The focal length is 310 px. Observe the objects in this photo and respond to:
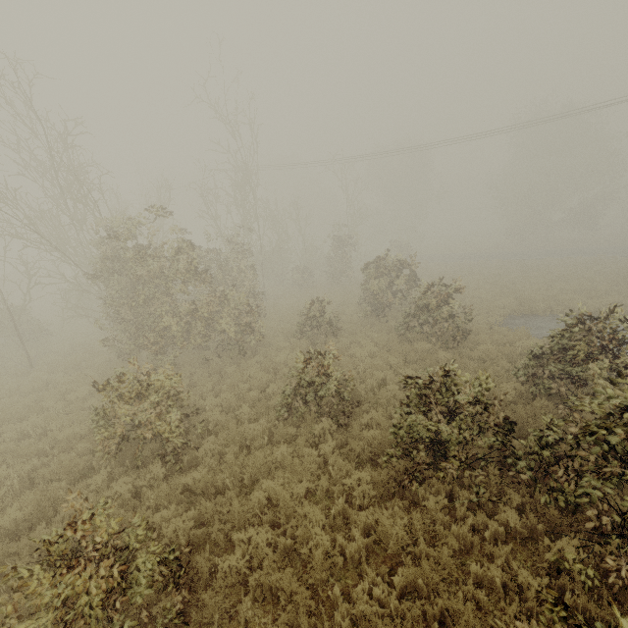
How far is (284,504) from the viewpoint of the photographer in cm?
606

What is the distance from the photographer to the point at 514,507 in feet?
19.4

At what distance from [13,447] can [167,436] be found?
4.67 m

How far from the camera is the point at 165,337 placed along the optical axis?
11.8 meters

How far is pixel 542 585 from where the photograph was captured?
4445 millimetres

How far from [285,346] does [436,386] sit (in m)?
8.92

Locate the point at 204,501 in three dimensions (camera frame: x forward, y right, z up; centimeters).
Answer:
(629, -219, -377)

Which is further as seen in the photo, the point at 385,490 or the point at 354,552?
the point at 385,490

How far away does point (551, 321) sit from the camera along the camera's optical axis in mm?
15250

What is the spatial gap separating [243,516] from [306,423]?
2622 millimetres

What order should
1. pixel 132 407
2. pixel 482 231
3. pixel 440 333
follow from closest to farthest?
pixel 132 407, pixel 440 333, pixel 482 231

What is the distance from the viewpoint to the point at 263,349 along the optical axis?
1423 cm

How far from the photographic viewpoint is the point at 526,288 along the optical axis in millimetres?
19578

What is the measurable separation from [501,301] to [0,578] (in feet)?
68.1

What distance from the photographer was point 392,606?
429 centimetres

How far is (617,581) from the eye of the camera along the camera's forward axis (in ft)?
13.1

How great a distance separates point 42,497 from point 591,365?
11.7 metres

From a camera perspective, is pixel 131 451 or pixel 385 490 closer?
pixel 385 490

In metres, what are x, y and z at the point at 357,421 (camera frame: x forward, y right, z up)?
(8.31, 1.16, -2.84)

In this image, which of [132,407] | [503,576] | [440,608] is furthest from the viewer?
[132,407]

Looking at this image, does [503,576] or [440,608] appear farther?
[503,576]

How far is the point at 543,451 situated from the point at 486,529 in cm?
163
